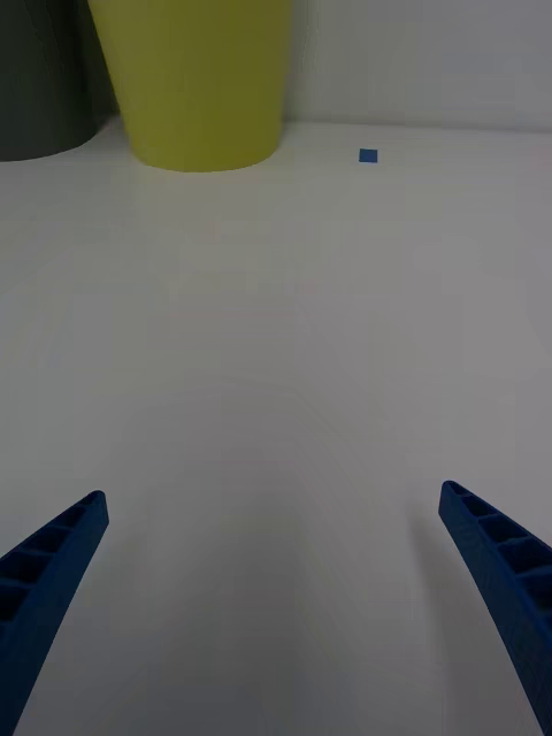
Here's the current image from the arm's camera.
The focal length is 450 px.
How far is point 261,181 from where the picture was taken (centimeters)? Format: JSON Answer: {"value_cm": 41.7}
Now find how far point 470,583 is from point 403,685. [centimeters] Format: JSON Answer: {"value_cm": 4.4}
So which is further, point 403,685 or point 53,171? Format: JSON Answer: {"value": "point 53,171"}
